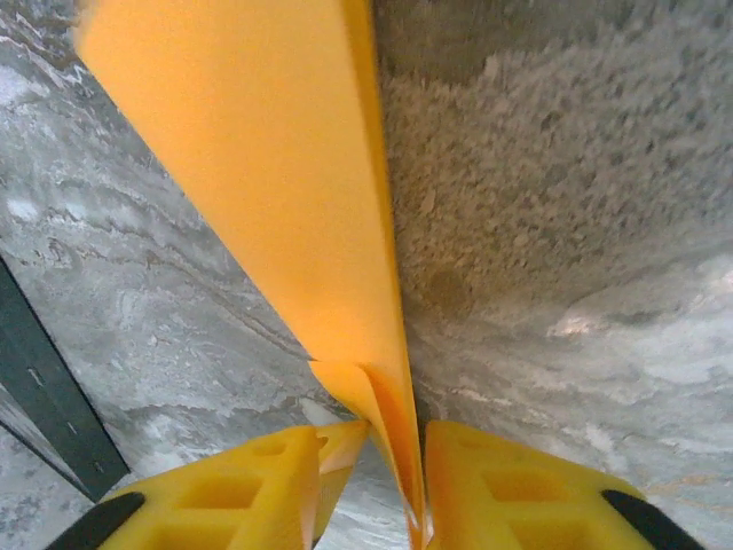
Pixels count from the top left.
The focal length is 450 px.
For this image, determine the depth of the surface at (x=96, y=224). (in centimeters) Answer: Around 18.5 cm.
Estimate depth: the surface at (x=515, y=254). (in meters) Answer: Approximately 0.092 m.
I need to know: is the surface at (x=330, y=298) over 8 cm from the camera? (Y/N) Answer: Y
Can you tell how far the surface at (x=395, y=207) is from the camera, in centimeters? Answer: The surface at (x=395, y=207) sits about 10.1 cm away.
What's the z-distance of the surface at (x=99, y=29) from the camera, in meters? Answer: That's 0.112 m.
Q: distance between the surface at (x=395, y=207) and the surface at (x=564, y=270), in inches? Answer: Straight line: 1.5 in.
